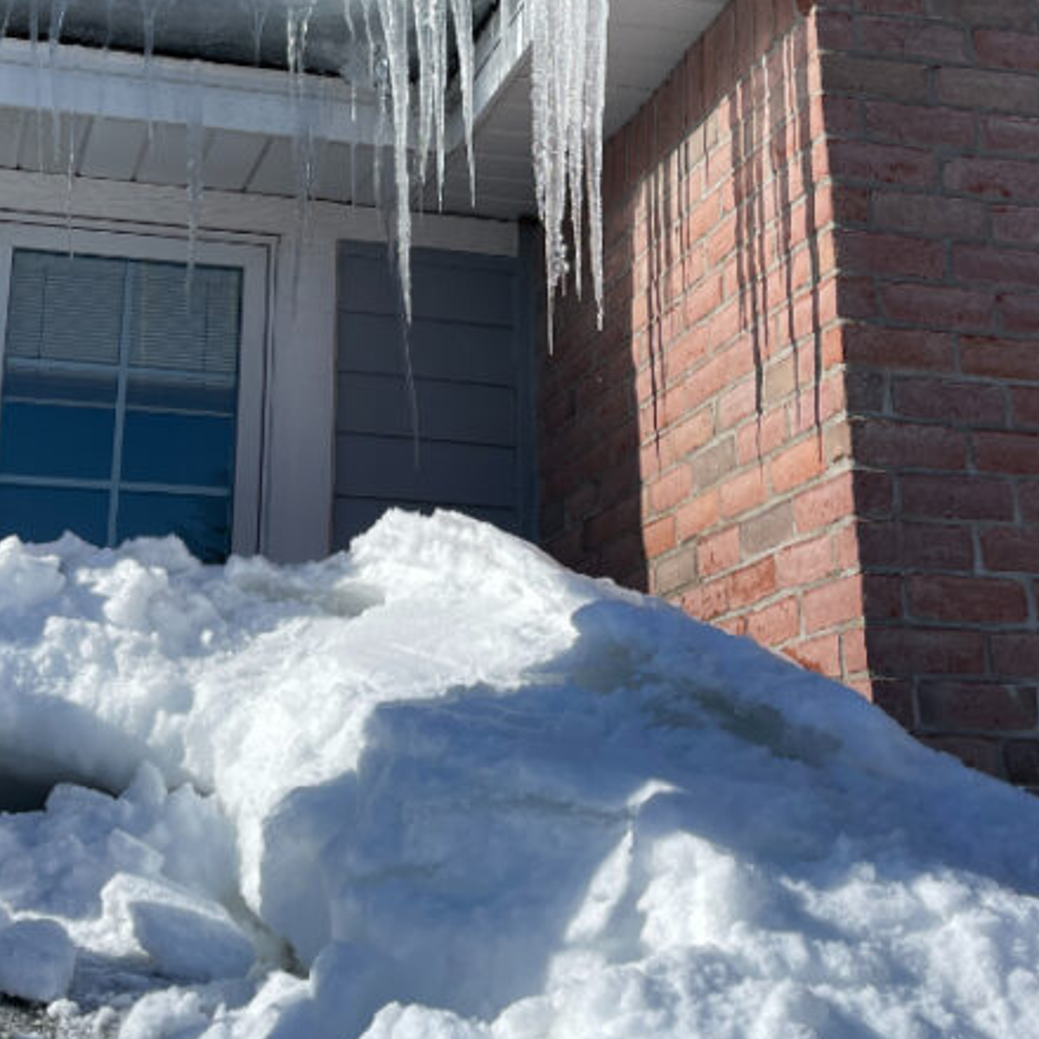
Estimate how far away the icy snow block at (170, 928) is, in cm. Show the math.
Edges: (102, 901), (258, 962)
Real size: about 24.8 cm
Size in the image = sqrt((258 - 102)^2 + (962 - 901)^2) = 168 px
Focal length: about 1680 px
Depth = focal length * real size / size in the image = 1680 * 24.8 / 168 = 248.0 cm
